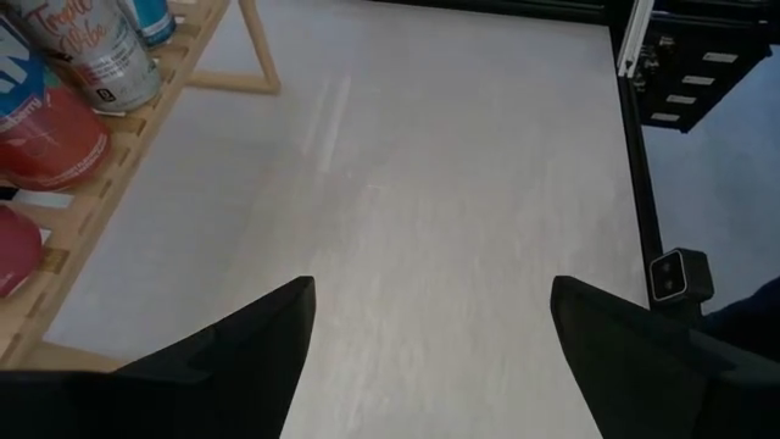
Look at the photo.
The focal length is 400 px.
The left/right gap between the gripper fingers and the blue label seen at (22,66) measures 20.6 centimetres left.
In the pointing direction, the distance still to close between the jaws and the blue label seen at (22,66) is 12.4 centimetres.
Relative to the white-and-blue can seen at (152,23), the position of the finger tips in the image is lower.
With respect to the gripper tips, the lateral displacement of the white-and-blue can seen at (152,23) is 20.3 centimetres left.
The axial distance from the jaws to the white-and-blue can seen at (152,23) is 24.9 centimetres.
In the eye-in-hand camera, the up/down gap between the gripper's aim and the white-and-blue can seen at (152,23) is 9.9 centimetres up.
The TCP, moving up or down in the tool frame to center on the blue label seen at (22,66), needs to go 6.3 centimetres up.
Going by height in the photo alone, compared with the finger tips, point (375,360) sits lower.
